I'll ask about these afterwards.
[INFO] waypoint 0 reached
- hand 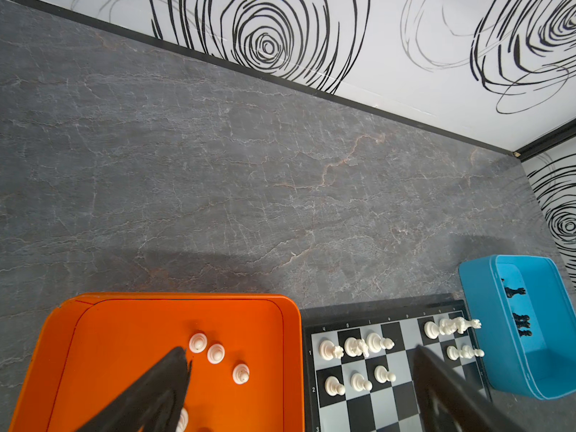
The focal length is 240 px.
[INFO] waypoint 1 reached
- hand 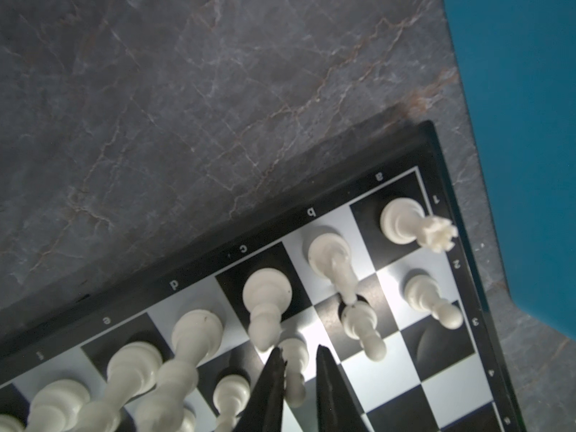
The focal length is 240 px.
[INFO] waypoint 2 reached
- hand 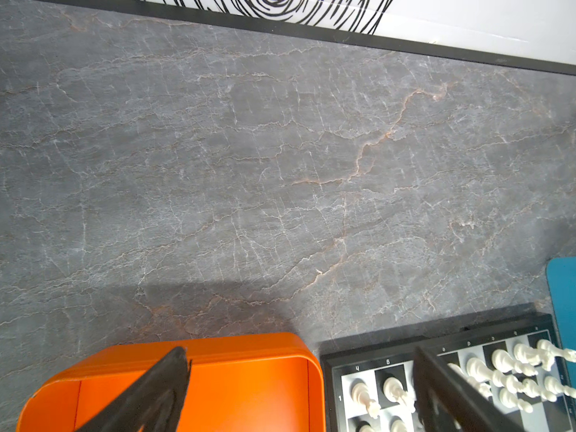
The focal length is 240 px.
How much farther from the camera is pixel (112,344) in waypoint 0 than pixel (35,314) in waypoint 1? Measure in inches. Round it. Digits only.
4

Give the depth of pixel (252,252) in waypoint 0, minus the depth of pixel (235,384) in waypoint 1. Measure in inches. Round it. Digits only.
7

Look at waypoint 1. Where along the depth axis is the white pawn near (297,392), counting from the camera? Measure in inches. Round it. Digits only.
3

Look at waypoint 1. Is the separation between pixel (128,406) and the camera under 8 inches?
Yes.

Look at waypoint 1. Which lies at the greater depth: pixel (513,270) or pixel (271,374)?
pixel (513,270)

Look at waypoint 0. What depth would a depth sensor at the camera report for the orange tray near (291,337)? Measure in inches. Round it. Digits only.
9

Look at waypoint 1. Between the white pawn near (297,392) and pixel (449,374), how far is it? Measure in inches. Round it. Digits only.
3

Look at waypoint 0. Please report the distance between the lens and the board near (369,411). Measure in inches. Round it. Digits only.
10

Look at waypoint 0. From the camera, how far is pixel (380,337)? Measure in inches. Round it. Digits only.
11

